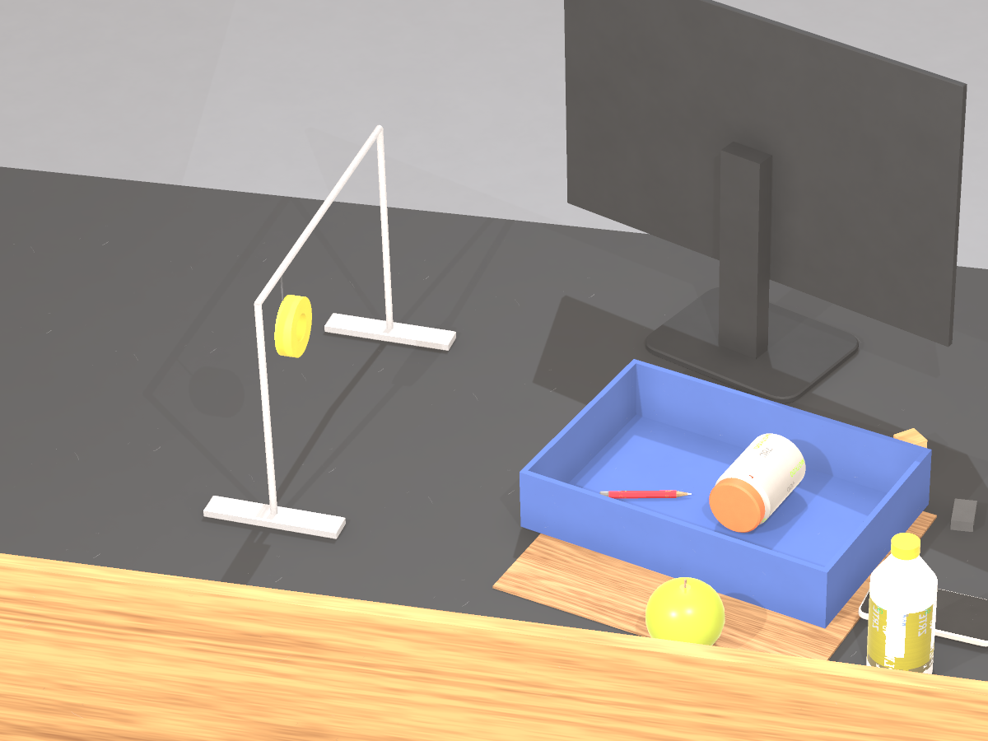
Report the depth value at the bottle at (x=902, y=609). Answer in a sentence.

From the viewpoint of this photo, the bottle at (x=902, y=609) is 11.4 feet away.

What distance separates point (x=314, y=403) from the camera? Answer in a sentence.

Along the camera's viewing axis, point (x=314, y=403) is 13.1 feet out.

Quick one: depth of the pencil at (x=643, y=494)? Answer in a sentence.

The depth at the pencil at (x=643, y=494) is 12.5 feet.

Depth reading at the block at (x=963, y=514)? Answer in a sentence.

The estimated depth of the block at (x=963, y=514) from the camera is 12.3 feet.

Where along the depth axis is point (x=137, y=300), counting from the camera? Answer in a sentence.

The depth at point (x=137, y=300) is 13.8 feet.

